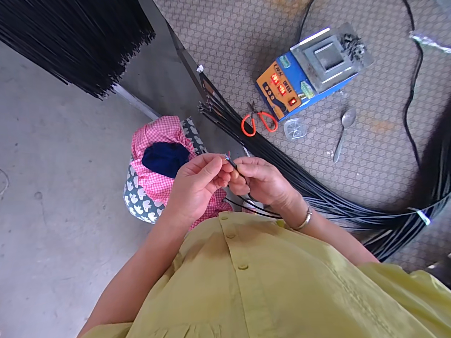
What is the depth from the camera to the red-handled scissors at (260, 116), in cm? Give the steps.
Edges: (245, 116), (275, 131)
Physical span parallel to the image plane ≈ 10.2 cm
Apparent span = √((275 − 245)² + (131 − 116)²) = 34 px
Focal length ≈ 190 px
Distance from the camera = focal length × physical span / apparent span = 190 × 10.2 / 34 = 57.0 cm
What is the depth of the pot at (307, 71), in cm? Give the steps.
Edges: (265, 102), (362, 43)
Physical span parallel to the image plane ≈ 30.6 cm
Apparent span = √((362 − 265)² + (102 − 43)²) = 114 px
Distance from the camera = focal length × physical span / apparent span = 190 × 30.6 / 114 = 51.0 cm
